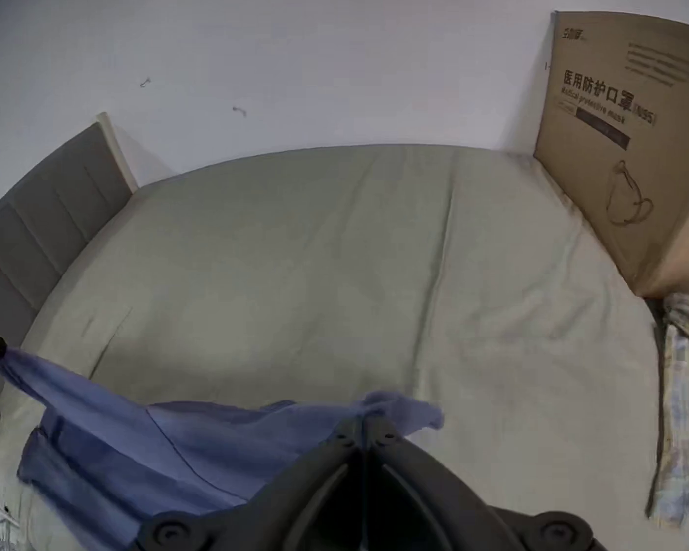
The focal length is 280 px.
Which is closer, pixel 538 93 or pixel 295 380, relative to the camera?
pixel 295 380

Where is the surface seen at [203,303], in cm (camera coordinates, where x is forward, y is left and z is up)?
(39.5, 21.8, -3.9)

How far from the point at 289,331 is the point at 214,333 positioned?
0.365 ft

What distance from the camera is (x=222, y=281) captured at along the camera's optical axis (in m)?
0.423

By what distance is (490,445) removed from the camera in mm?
212

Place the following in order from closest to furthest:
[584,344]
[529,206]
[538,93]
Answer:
[584,344] < [529,206] < [538,93]

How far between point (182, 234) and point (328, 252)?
1.184 ft

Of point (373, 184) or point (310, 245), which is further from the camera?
point (373, 184)

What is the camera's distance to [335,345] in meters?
0.318

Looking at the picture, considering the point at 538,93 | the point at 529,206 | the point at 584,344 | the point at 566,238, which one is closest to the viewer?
the point at 584,344

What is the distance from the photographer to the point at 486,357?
0.917ft

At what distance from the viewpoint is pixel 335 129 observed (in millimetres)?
783

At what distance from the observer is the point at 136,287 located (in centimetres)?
45.6

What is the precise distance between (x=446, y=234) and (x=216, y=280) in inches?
15.05

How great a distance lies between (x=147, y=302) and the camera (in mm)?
418

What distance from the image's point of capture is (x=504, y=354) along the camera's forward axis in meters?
0.278

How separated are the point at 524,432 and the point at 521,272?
0.787 feet

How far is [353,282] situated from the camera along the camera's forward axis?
1.266 feet

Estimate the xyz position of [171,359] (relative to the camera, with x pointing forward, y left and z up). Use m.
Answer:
(0.329, 0.243, -0.110)

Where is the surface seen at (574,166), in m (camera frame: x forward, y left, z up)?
(0.494, -0.550, 0.287)

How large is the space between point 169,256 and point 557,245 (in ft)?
2.429

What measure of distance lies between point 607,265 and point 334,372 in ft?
1.661

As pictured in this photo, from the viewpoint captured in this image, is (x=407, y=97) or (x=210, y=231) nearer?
(x=210, y=231)
